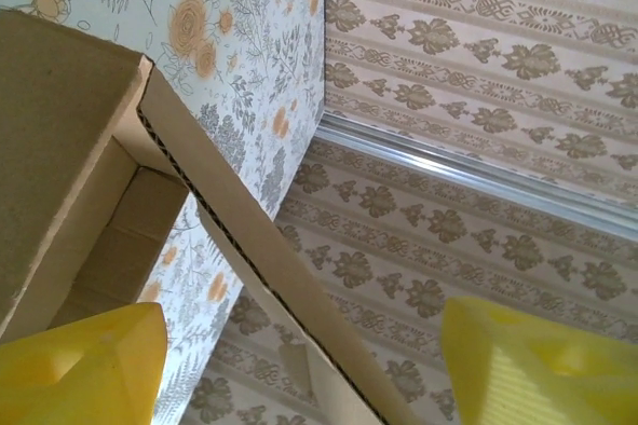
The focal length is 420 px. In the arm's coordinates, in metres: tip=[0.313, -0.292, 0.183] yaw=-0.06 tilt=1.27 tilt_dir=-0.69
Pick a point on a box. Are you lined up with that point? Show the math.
Box: at (78, 154)
Where the gripper would land if lowered vertically: left of the picture
Offset right in the picture ≈ 0.015 m
Offset up in the picture ≈ 0.012 m
Picture right, in the arm's axes = (cos(yaw), sin(yaw)) = (cos(-0.06), sin(-0.06)) = (0.998, -0.060)
Picture up, in the arm's axes = (-sin(yaw), cos(yaw)) = (0.060, 0.998)
Move = offset right * picture right + offset up * picture up = 0.015 * (0.998, -0.060) + 0.012 * (0.060, 0.998) = (0.016, 0.011) m
New position = tip + move = (0.313, -0.292) + (0.016, 0.011) = (0.329, -0.281) m
Length of the move = sqrt(0.016^2 + 0.011^2) = 0.019 m
Lined up (within 0.02 m)? 0.019 < 0.02, so yes
